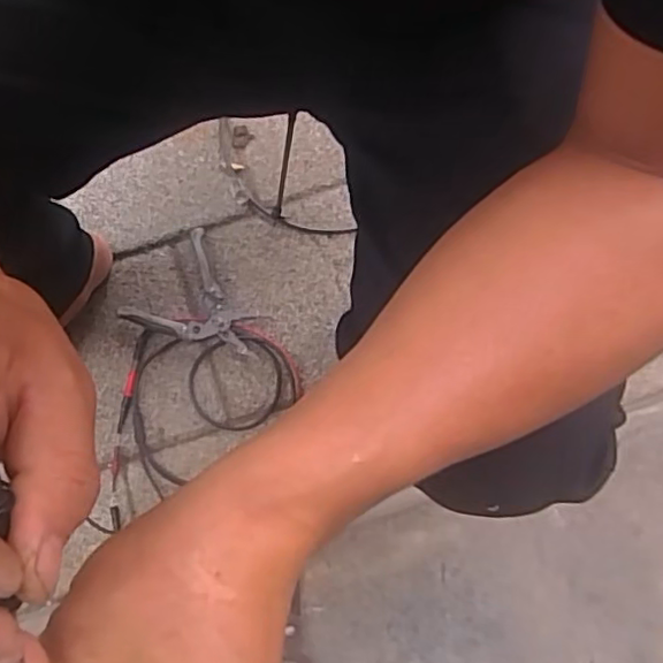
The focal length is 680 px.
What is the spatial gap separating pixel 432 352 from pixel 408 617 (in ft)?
1.407

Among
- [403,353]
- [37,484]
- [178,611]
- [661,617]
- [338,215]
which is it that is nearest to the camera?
[37,484]

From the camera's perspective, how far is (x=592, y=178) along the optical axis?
29.5cm

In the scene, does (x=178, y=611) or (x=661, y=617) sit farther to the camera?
(x=661, y=617)

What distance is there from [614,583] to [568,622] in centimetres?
5.3

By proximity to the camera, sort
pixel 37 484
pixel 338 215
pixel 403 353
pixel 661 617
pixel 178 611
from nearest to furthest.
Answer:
pixel 37 484 → pixel 178 611 → pixel 403 353 → pixel 661 617 → pixel 338 215

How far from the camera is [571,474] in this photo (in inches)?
14.91

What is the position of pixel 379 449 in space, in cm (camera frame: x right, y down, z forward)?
(1.5, 4.3, 25.9)

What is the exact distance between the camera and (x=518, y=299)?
0.929 ft

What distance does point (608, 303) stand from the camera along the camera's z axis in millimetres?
284

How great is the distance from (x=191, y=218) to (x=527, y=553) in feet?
1.764

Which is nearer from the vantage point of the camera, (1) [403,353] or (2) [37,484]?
(2) [37,484]

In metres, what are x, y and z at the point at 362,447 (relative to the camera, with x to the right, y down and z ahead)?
(0.008, 0.042, 0.257)

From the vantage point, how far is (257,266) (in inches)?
34.34

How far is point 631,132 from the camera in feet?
0.953

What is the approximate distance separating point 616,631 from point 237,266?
0.540 meters

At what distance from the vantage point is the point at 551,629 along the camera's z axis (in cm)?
64.1

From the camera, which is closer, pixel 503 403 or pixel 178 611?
pixel 178 611

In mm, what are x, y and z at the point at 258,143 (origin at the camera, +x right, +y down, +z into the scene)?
(-105, -254, 904)

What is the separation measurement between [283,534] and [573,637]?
48.8 centimetres

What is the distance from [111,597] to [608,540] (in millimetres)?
542

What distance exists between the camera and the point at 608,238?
286 millimetres

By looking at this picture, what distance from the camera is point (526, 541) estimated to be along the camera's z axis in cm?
65.1
